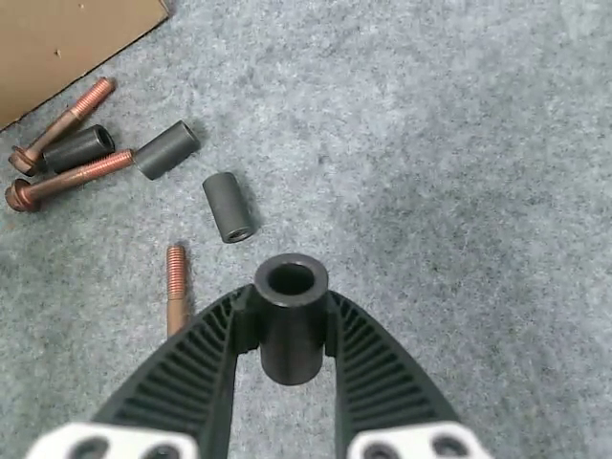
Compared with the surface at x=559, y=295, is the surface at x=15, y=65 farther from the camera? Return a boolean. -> true
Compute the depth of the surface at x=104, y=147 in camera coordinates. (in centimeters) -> 24.7
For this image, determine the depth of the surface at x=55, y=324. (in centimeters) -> 23.9
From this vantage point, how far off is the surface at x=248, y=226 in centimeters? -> 22.1
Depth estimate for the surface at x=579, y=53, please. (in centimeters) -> 22.5
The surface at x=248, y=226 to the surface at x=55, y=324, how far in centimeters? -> 12.3
